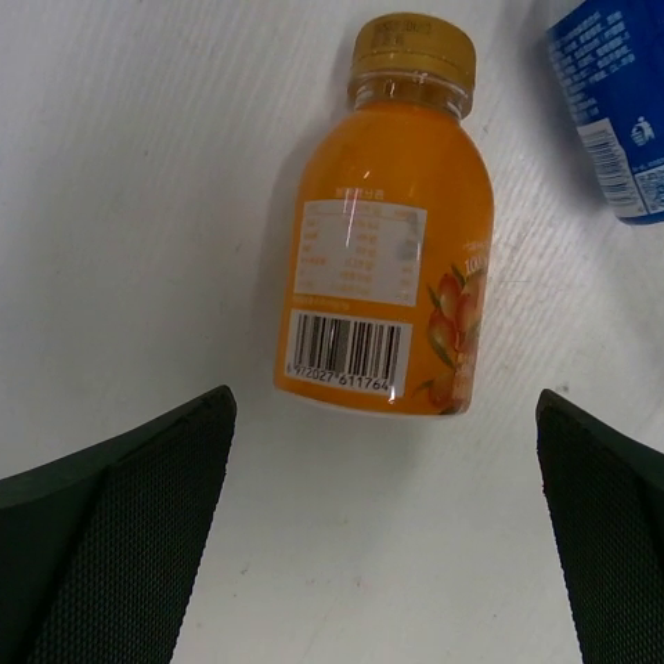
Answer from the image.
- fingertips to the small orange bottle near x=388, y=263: 0.037 metres
